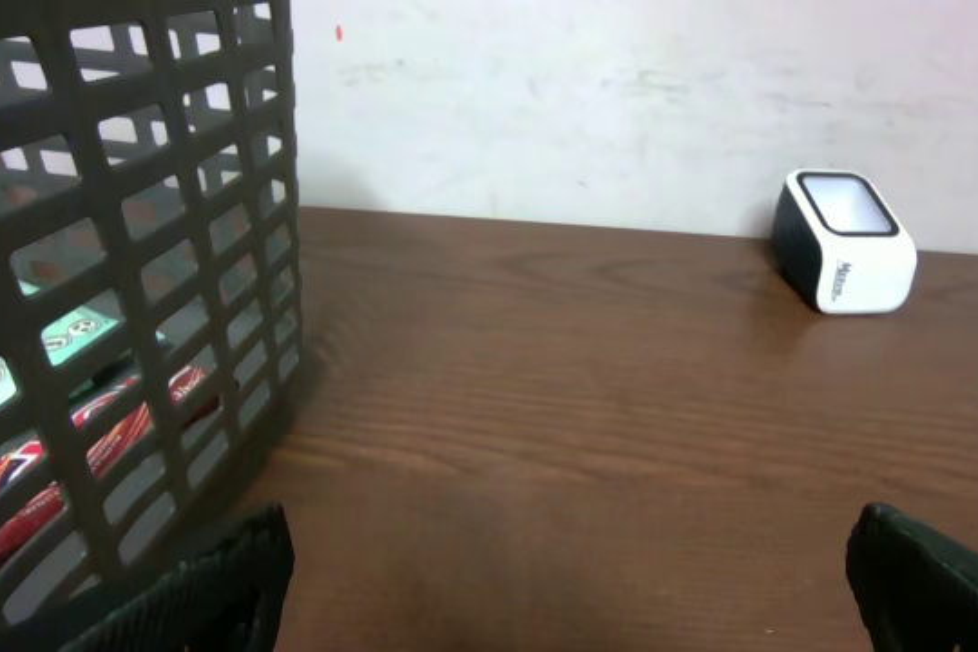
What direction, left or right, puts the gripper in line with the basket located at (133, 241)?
left
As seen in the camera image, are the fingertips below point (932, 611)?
No.
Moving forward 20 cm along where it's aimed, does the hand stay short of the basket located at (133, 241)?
No.
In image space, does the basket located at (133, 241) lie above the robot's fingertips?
Yes.
